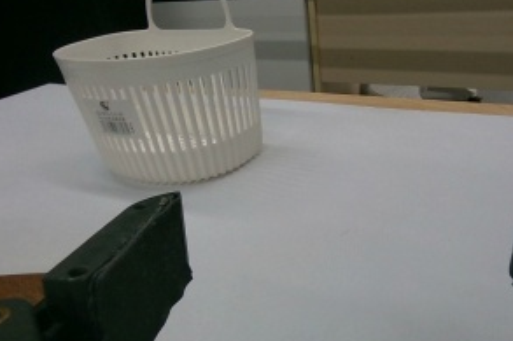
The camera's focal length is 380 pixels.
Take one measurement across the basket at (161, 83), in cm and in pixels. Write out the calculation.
Physical size ≈ 14.2 cm
Opposite edges: (87, 122), (253, 44)
Size in pixels = √((253 − 87)² + (122 − 44)²) = 183 px
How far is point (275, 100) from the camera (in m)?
0.48
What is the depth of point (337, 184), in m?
0.29
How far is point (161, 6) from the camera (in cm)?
162.1
